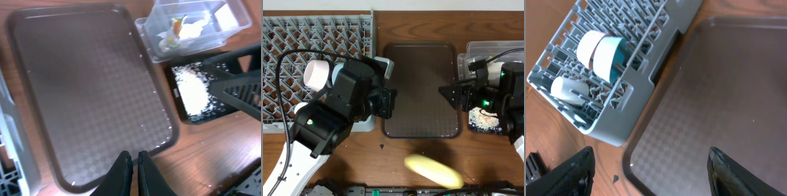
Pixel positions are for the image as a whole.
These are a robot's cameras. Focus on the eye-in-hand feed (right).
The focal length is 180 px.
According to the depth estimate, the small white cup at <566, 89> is 46 centimeters from the camera.
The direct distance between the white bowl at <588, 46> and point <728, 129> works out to 38 centimeters.
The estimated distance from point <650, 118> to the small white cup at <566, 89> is 25 centimeters.
